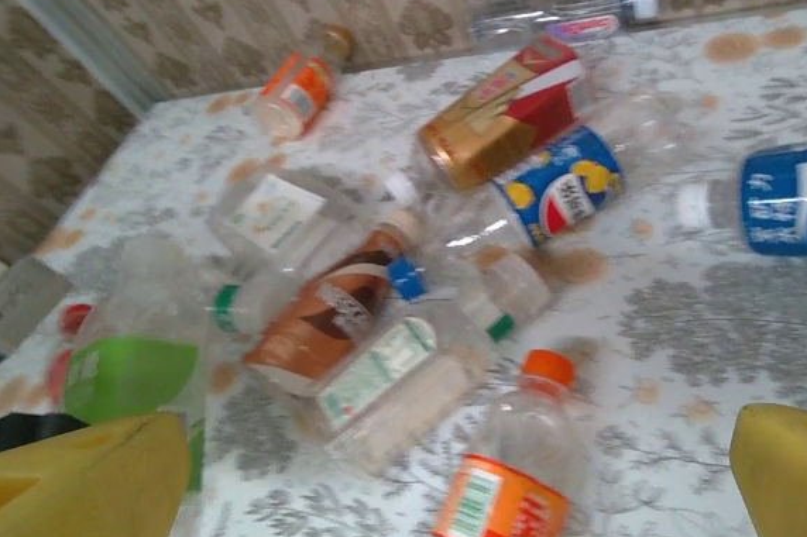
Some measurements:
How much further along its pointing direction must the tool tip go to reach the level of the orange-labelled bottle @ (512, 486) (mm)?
Around 111 millimeters
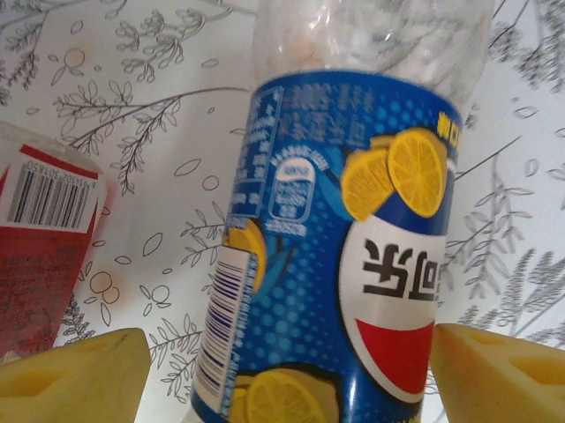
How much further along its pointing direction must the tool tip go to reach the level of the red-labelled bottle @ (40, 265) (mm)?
Around 16 millimeters
